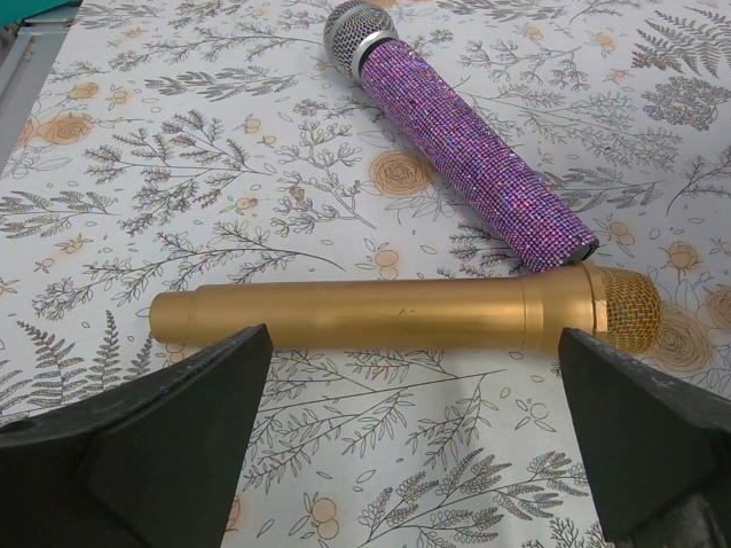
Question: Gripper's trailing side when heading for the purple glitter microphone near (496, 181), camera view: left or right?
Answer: left

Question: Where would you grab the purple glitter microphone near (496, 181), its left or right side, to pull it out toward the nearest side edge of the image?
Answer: right

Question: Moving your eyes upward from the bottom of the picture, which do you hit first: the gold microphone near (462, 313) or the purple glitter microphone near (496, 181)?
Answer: the gold microphone

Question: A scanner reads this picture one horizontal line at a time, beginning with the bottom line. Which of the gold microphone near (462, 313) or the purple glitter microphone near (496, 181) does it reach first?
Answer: the gold microphone

